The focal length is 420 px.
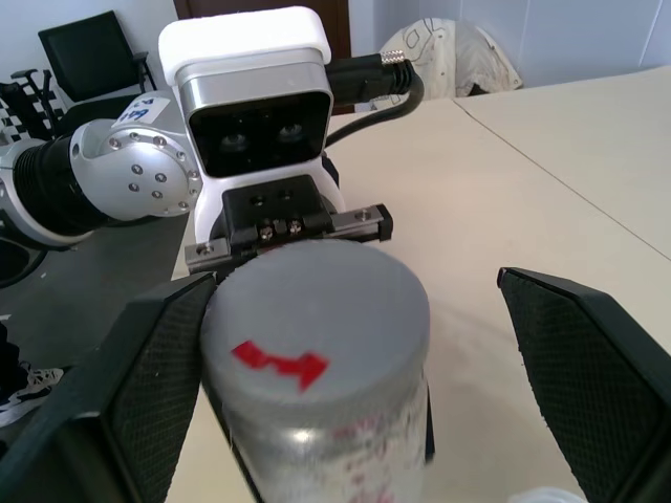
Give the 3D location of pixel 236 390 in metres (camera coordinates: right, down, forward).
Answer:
(-0.017, 0.026, 0.075)

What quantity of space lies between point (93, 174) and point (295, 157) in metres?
0.131

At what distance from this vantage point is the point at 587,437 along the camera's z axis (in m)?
0.069

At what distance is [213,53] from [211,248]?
0.062m

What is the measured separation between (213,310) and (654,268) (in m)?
0.363

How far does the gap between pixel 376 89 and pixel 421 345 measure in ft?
0.334

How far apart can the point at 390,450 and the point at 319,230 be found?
73mm

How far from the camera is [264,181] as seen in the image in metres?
0.155

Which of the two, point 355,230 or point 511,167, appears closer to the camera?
point 355,230

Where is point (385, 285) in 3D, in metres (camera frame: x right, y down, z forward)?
(0.012, 0.008, 0.088)

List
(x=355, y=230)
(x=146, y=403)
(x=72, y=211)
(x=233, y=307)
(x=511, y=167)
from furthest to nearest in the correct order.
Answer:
(x=511, y=167) > (x=72, y=211) > (x=355, y=230) > (x=233, y=307) > (x=146, y=403)

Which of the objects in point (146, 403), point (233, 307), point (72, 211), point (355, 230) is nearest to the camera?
point (146, 403)

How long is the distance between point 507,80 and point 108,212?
118.1 centimetres

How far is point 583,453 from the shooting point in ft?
0.230

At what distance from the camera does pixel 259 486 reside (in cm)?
9.1

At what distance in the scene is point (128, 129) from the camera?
20.7cm

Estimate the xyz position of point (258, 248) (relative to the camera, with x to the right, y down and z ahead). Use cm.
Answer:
(-2.2, 0.0, 13.2)

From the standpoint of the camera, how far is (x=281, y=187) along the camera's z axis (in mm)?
151

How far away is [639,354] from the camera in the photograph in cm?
6.1

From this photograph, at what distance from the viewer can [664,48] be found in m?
0.736

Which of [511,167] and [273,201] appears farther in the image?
[511,167]

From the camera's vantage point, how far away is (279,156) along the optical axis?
0.145m
